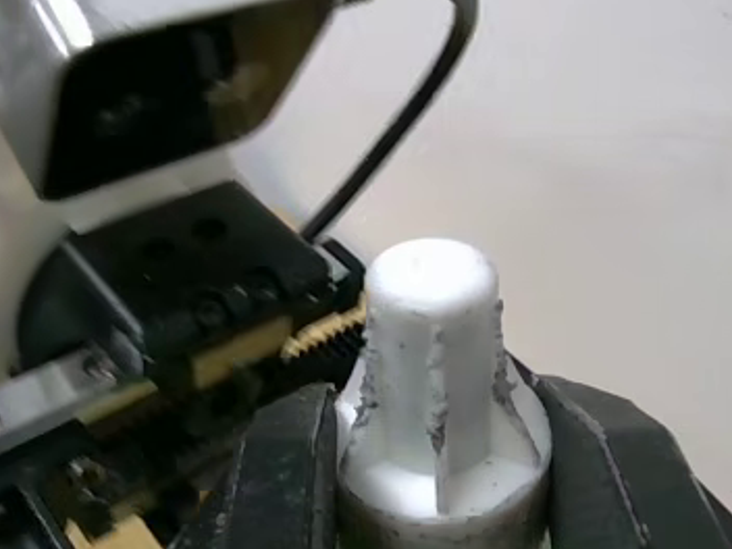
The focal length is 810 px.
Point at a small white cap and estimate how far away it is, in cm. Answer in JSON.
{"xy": [441, 427], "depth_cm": 8.3}
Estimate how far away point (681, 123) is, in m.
0.291
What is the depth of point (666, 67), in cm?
28.7
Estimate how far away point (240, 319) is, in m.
0.132
